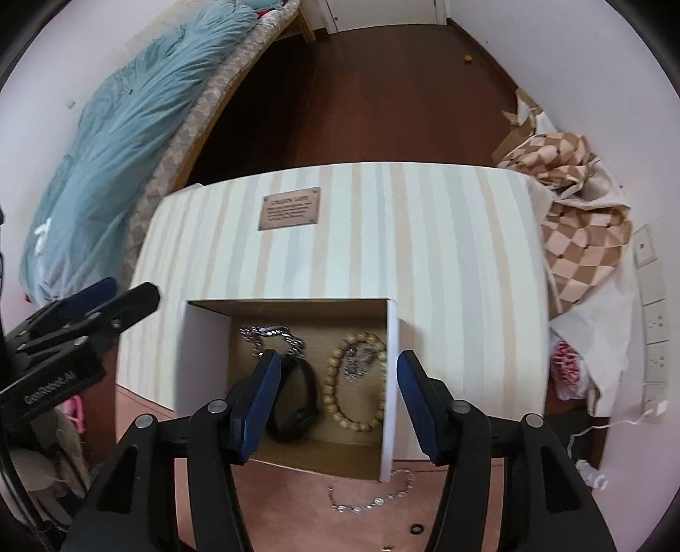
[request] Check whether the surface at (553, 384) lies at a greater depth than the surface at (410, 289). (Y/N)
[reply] Y
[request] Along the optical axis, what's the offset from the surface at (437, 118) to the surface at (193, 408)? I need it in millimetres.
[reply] -621 mm
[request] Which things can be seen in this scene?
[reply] An open box, a beaded bracelet, silver-coloured chains, a black band, a small plaque, a bed with blue bedding, checkered fabric and black gripper parts are visible.
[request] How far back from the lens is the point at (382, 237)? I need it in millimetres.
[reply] 249 mm
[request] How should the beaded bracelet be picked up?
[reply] Gently, gripping a few beads without pulling.
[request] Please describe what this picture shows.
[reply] A robotic gripper is positioned over an open box of jewelry on a striped surface, in a room with a bed and a dark reddish-brown floor.
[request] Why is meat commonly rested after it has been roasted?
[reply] Resting allows the juices to redistribute, so that less liquid is lost when the meat is carved.
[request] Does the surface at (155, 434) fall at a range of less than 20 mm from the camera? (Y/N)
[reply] N
